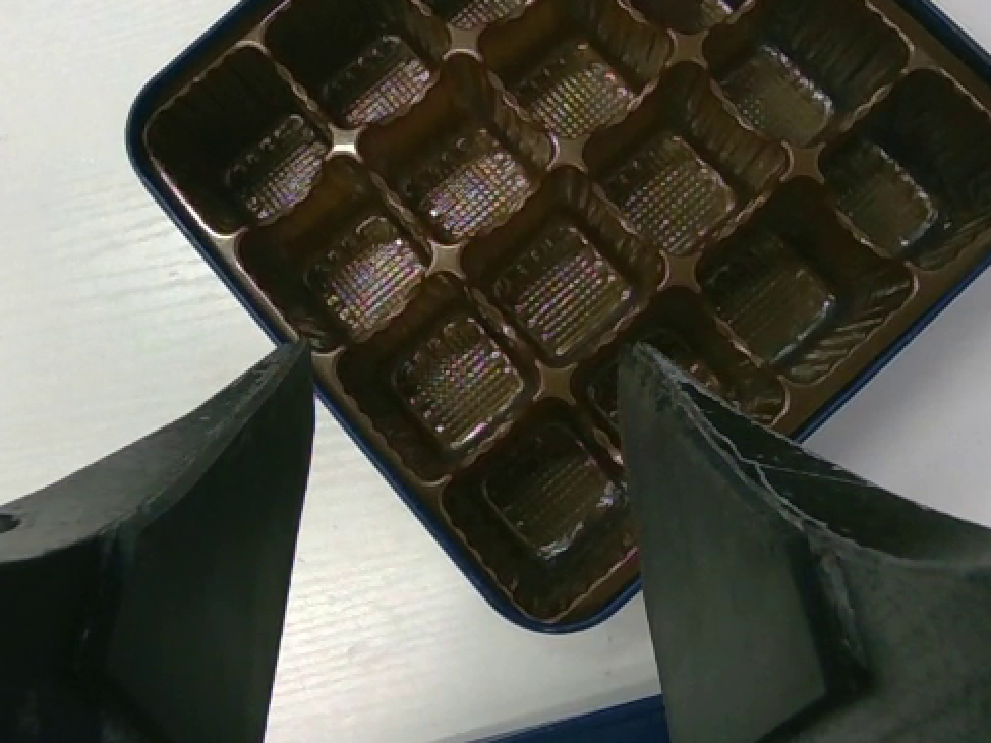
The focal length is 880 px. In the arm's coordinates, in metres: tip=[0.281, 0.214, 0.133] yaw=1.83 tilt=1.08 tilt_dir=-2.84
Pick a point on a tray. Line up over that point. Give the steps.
Tray: pixel (532, 145)
Going straight down, the gripper lands at: (499, 392)
Gap right in the image ≈ 0.012 m
Gap up in the image ≈ 0.070 m
Image right, in the arm's axes = (cos(yaw), sin(yaw)) = (cos(1.83), sin(1.83)) = (-0.256, 0.967)
Image up, in the arm's axes = (-sin(yaw), cos(yaw)) = (-0.967, -0.256)
Move = gap right × image right + gap up × image up = 0.012 × (-0.256, 0.967) + 0.070 × (-0.967, -0.256) = (-0.071, -0.006) m
Goal = tip + move = (0.281, 0.214) + (-0.071, -0.006) = (0.210, 0.208) m
Distance to move = √((-0.071)² + (-0.006)²) = 0.071 m
Already lined up (within 0.02 m)? 0.071 ≥ 0.02, so no
